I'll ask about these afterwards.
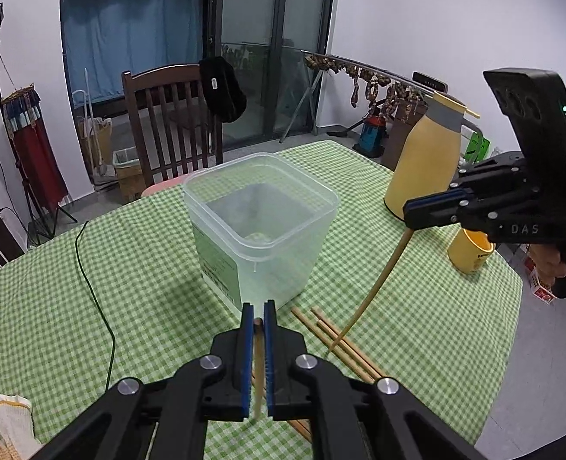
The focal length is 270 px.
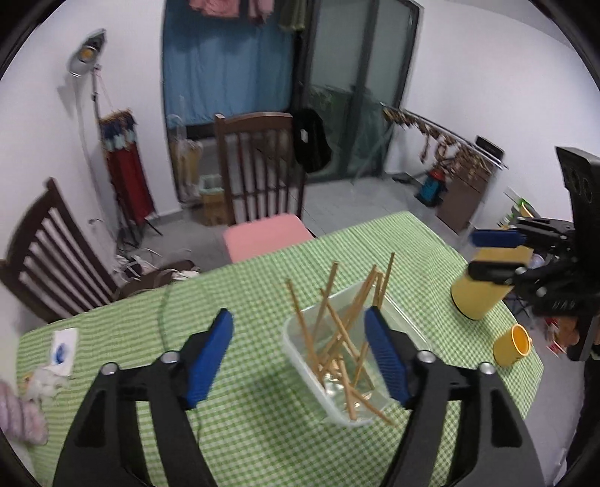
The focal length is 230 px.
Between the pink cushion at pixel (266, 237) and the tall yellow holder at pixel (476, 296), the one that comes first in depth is the tall yellow holder.
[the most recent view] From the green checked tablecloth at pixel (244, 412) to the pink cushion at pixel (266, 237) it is 75 cm.
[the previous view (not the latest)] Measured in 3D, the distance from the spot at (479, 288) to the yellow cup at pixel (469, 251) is 10 cm.
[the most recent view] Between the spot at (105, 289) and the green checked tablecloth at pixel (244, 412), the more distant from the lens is the spot at (105, 289).
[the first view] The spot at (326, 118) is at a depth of 291 cm.
